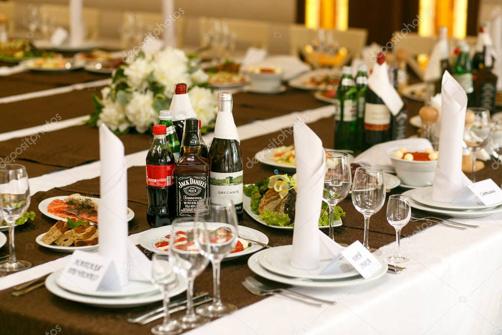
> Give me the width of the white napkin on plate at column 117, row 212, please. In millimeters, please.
57 millimeters.
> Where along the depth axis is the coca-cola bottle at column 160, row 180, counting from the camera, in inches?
96.1 inches.
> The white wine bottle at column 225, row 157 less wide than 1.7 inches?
Nope.
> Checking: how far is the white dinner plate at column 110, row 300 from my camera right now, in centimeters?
204.6 centimeters.
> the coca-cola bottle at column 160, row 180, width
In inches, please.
2.4 inches.
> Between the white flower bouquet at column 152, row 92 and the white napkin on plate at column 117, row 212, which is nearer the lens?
The white napkin on plate.
